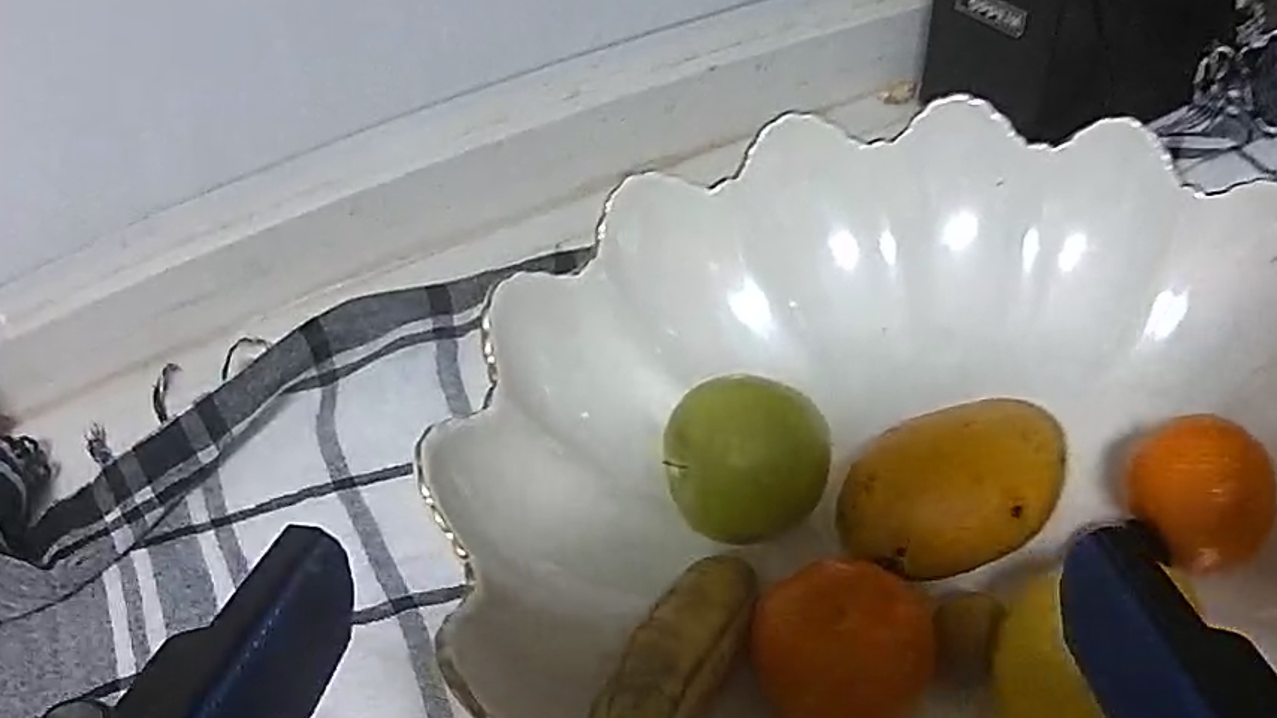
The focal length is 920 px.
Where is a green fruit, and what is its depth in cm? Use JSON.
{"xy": [745, 455], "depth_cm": 24.5}
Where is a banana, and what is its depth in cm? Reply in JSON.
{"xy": [670, 664], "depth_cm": 18.7}
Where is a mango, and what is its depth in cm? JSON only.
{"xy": [950, 486], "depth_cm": 23.4}
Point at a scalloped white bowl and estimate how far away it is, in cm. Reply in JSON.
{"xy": [939, 250], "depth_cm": 32.2}
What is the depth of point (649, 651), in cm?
19.1
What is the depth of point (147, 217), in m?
0.360
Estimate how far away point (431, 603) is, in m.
0.270
